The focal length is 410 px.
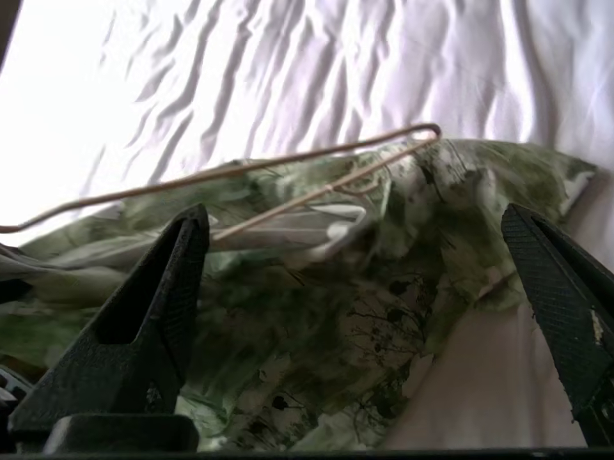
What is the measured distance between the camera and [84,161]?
645 millimetres

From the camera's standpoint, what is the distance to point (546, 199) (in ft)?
1.147

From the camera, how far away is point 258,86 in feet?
1.732

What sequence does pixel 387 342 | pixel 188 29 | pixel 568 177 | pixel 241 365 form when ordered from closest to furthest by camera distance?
1. pixel 568 177
2. pixel 387 342
3. pixel 241 365
4. pixel 188 29

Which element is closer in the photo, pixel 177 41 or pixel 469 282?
pixel 469 282

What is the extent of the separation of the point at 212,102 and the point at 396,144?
0.899ft

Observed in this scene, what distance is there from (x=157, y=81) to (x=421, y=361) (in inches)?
20.62

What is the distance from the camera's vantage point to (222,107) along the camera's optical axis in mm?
558

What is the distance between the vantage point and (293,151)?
484mm

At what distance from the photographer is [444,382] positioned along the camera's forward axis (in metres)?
0.393

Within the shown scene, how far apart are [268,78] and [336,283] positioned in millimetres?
274

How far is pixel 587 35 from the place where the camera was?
36.7cm

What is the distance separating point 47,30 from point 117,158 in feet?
0.958

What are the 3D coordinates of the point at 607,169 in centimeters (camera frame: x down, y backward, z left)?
(-5.3, -34.6, -26.3)

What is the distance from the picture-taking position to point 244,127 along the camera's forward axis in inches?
21.07

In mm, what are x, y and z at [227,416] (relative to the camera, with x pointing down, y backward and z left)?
(205, -452, 87)

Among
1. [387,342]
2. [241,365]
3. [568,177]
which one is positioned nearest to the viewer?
[568,177]

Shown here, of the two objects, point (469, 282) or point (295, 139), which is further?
point (295, 139)

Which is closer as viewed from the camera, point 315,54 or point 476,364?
point 476,364

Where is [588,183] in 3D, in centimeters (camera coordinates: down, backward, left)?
(-4.1, -34.6, -24.7)

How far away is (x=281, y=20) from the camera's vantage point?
1.689 ft

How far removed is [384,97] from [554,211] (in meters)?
0.206

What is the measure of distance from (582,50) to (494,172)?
0.151 m
